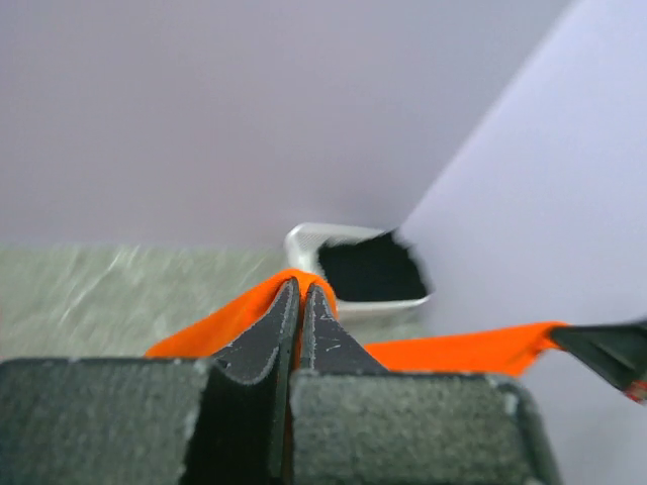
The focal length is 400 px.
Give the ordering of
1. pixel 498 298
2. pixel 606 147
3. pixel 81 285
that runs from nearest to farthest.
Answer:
1. pixel 81 285
2. pixel 606 147
3. pixel 498 298

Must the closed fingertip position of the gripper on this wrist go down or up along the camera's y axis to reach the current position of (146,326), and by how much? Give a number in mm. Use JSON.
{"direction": "down", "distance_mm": 120}

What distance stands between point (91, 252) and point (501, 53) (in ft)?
2.939

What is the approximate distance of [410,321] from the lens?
3.303 feet

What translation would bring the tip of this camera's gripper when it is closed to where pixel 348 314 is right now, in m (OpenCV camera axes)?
(0.063, 0.132, 0.706)

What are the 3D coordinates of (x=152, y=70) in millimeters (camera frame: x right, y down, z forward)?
(-242, -249, 559)

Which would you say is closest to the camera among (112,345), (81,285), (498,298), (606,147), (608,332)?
(608,332)

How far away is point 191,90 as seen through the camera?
0.604 metres

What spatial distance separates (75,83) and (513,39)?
0.794 meters

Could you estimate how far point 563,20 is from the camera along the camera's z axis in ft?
2.637

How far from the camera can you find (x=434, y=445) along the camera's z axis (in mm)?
30

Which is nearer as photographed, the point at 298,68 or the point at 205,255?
the point at 298,68

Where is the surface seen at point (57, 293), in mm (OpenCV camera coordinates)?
(-426, 78, 630)

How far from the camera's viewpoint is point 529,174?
85.3 centimetres

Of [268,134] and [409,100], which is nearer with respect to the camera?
[268,134]

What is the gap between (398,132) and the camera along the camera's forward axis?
0.856m

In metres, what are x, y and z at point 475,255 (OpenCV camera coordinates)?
(0.368, 0.024, 0.946)

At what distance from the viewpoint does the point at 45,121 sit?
55.0cm

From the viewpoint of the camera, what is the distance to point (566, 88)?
0.797m

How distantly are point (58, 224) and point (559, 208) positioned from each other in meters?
0.948

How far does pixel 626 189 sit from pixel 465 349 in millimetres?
559

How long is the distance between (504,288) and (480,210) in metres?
0.191

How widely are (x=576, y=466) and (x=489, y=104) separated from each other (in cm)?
78.0

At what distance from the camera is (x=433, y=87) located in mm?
800

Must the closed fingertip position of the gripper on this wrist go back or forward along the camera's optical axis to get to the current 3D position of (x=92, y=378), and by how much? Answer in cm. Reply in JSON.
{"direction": "back", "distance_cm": 11.6}

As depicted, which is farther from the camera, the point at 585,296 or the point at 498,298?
the point at 498,298

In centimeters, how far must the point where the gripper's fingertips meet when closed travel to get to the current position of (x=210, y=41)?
54.0
